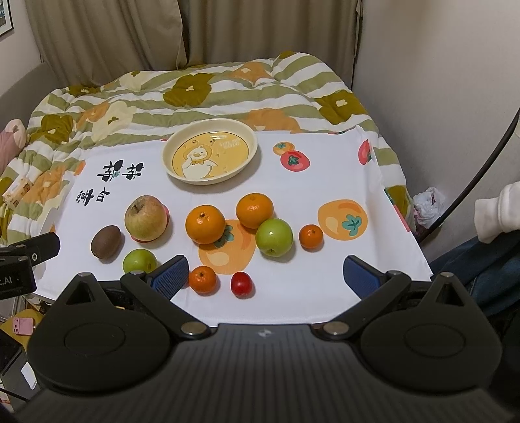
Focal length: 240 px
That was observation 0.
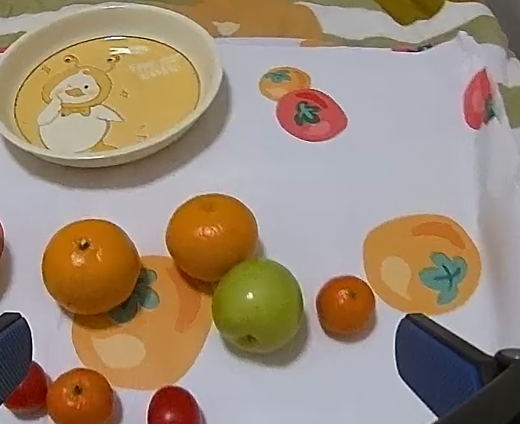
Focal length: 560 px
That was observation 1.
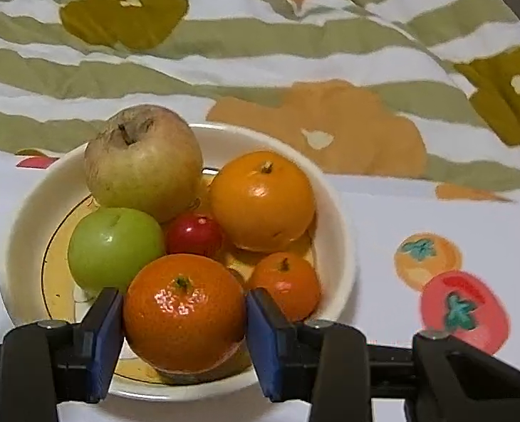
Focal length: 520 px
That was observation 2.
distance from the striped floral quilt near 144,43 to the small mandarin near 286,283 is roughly 66.9 centimetres
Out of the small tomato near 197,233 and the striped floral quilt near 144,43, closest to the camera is the small tomato.
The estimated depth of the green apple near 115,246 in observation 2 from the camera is 26.2 centimetres.
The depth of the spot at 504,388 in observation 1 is 8.1 centimetres.
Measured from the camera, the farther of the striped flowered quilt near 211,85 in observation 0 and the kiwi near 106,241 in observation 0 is the striped flowered quilt.
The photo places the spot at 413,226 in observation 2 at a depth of 34.8 centimetres.
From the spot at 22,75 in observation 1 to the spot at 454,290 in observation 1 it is 40.3 centimetres.
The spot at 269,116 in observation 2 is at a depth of 70.8 centimetres.
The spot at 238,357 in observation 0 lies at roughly 4.6 centimetres from the camera.
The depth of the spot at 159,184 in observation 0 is 45.3 centimetres.
